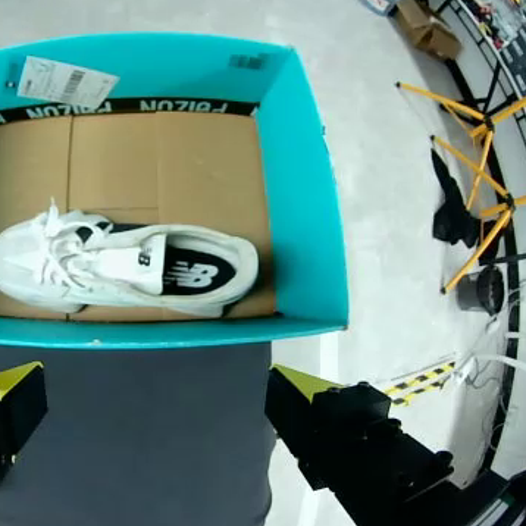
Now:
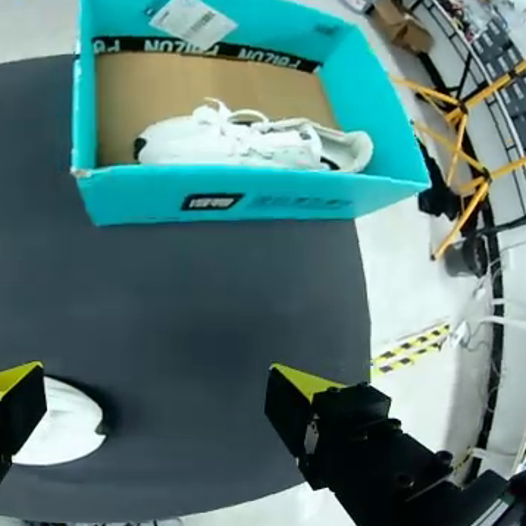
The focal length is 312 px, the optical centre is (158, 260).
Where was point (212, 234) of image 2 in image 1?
hidden
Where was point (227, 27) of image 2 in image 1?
[106, 82]
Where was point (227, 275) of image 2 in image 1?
[85, 382]
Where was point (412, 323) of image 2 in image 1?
[411, 362]
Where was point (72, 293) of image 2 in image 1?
out of view
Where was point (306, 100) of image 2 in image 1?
[229, 158]
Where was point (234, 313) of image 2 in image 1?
[92, 418]
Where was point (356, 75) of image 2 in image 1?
[290, 126]
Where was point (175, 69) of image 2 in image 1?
[60, 139]
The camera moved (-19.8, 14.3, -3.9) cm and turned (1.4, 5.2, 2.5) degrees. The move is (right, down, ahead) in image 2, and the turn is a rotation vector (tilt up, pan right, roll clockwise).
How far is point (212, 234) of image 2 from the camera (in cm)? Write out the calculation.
Match in image 1: hidden, so can't triangulate
Estimated depth ≈ 38.4 cm
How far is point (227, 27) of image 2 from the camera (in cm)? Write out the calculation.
Match in image 1: (106, 82)
Lens distortion: too large to triangulate
Estimated depth ≈ 35.3 cm
